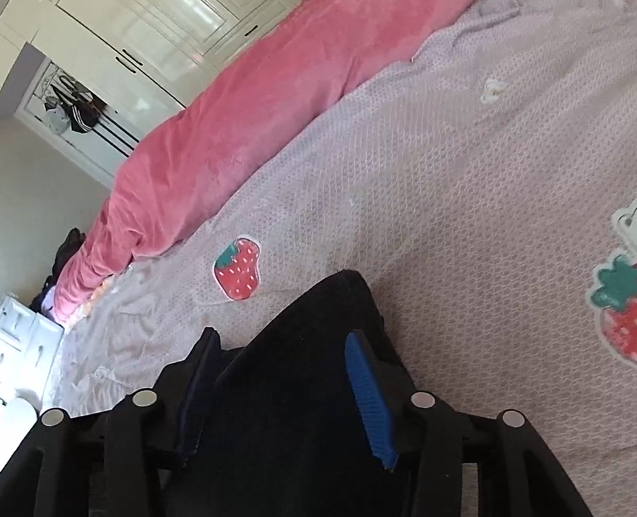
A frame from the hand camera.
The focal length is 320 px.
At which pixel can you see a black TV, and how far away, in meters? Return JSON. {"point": null, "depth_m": null}
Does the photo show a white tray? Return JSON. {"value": false}
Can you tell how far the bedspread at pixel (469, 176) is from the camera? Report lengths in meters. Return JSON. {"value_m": 0.186}
